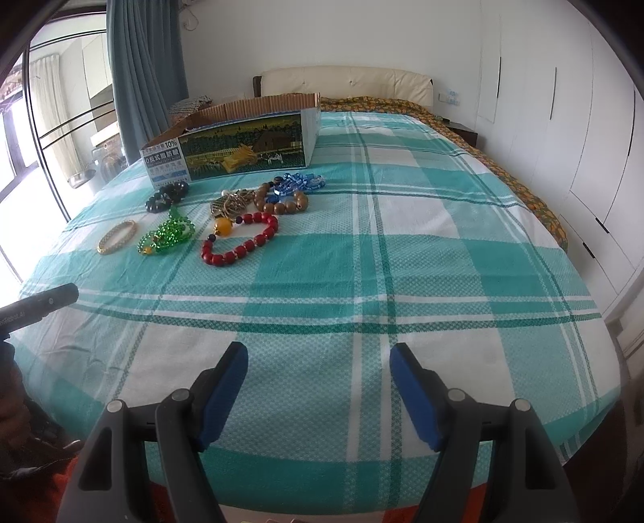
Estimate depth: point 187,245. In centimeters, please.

21.9 cm, roughly.

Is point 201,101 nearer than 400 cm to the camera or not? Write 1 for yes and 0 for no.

1

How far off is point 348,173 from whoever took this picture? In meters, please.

Maybe 0.300 m.

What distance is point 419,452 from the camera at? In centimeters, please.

About 9.3 cm.

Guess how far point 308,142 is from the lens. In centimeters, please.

30.0 cm or so.

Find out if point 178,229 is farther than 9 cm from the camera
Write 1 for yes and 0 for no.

1

